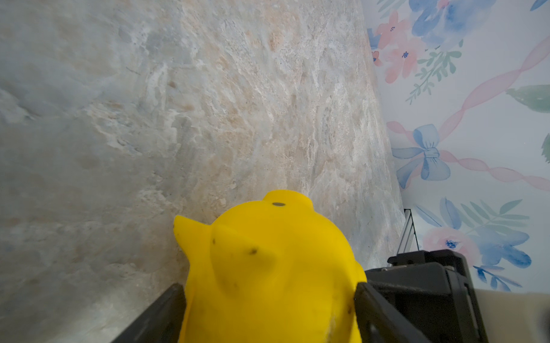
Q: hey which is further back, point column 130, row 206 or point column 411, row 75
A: point column 411, row 75
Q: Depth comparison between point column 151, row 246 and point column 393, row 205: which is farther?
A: point column 393, row 205
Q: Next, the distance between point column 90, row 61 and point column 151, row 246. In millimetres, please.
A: about 105 mm
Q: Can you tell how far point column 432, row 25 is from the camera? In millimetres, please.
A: about 452 mm
